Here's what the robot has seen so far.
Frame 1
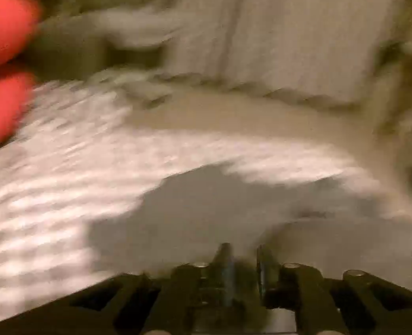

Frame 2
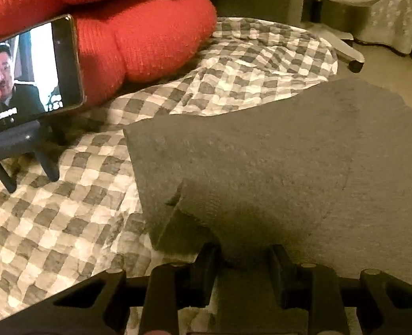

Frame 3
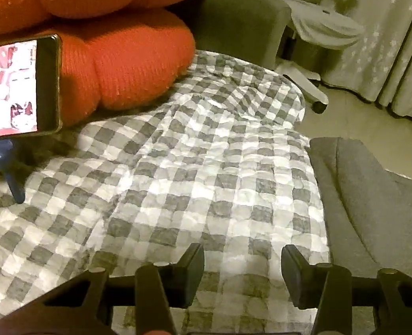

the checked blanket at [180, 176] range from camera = 0.25m.
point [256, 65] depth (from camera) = 0.47m.
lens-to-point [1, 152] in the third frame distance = 0.19m.
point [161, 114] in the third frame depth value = 0.33m.
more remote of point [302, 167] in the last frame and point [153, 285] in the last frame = Point [302, 167] in the last frame.
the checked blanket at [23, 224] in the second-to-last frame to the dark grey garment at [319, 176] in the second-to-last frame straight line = 0.23m.
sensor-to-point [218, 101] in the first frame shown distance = 1.84m.
